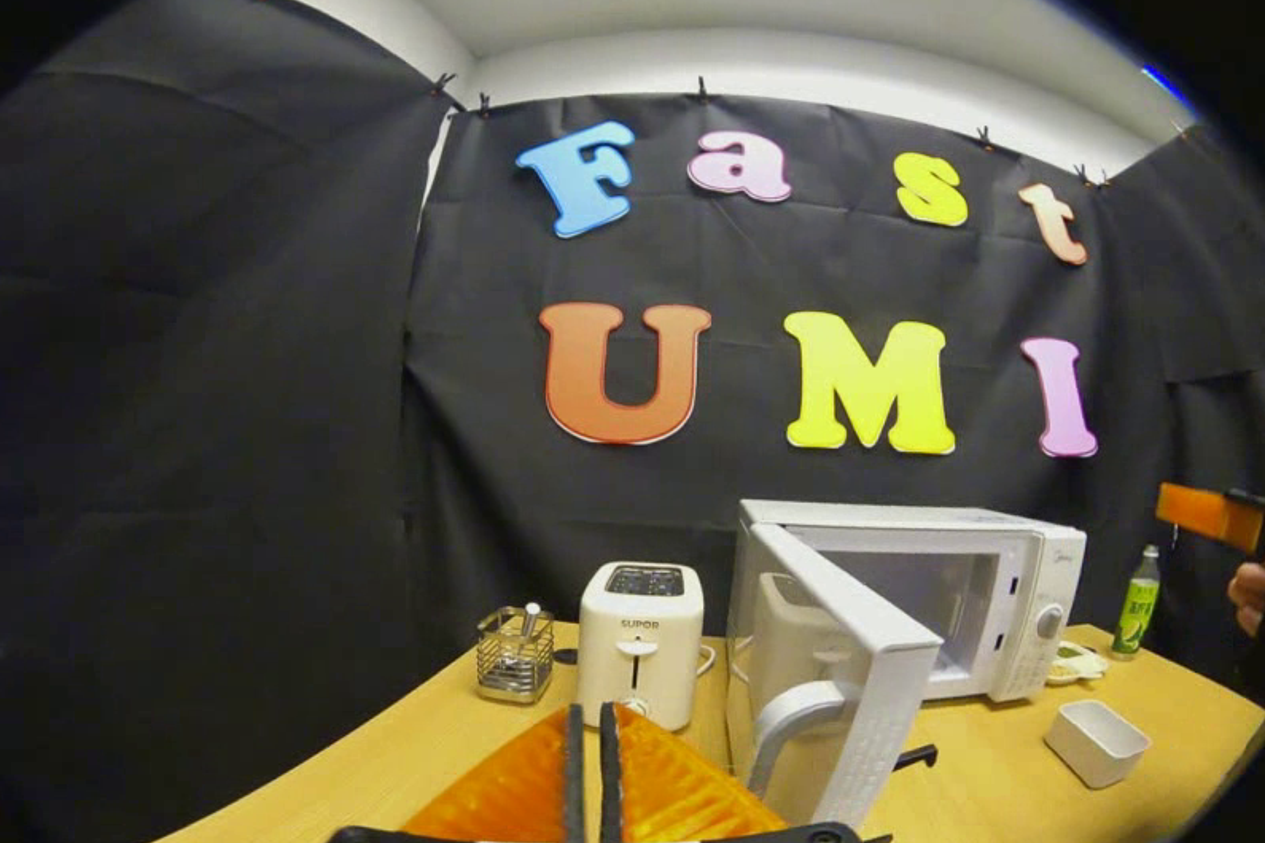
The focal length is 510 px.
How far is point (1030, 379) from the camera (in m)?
0.765
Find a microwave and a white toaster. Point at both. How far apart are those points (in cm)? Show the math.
Microwave: pixel (952, 614), depth: about 51.4 cm
White toaster: pixel (642, 598), depth: about 47.4 cm
Offset in the image plane: about 40.5 cm
Depth offset = 51.4 - 47.4 = 4.0 cm
Total distance = sqrt(offset in the image plane^2 + depth offset^2) = sqrt(40.5^2 + 4.0^2) = 40.7 cm
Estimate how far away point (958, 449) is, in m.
0.811
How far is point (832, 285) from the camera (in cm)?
85.2
